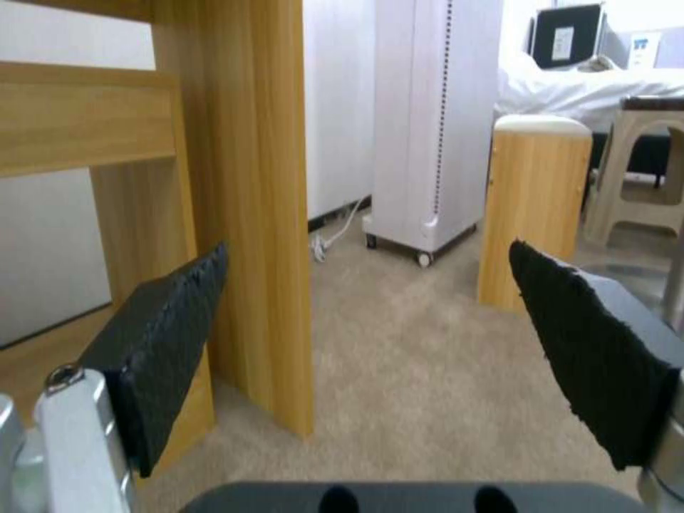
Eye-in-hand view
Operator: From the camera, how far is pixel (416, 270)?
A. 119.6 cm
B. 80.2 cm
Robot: A
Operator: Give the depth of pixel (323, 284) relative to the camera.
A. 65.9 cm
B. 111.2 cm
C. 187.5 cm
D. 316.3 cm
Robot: B
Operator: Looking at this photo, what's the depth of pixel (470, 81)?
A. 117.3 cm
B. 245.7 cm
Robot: A
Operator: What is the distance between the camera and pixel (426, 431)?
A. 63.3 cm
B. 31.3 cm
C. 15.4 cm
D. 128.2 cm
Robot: A
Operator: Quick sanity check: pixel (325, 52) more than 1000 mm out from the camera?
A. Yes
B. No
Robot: A
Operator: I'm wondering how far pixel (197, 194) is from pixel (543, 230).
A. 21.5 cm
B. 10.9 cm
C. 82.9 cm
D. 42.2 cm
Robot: C
